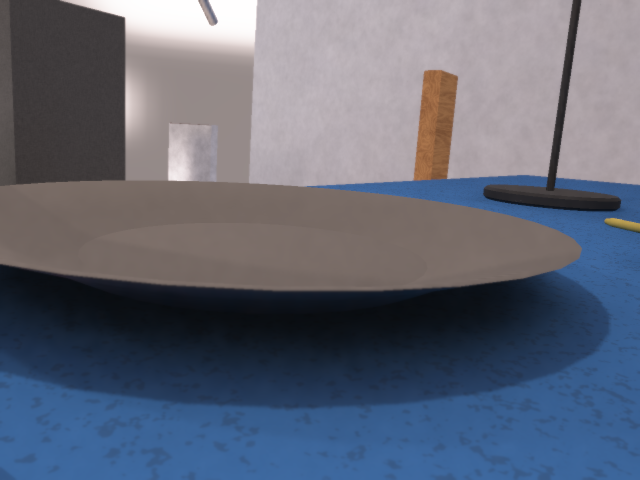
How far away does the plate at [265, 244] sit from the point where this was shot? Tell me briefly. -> In camera coordinates, the plate at [265, 244] has a depth of 251 mm.
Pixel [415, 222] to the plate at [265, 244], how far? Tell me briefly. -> Pixel [415, 222] and the plate at [265, 244] sit about 91 mm from each other.
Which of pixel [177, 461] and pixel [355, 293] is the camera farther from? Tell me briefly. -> When pixel [177, 461] and pixel [355, 293] are compared by camera distance, the farther is pixel [355, 293].
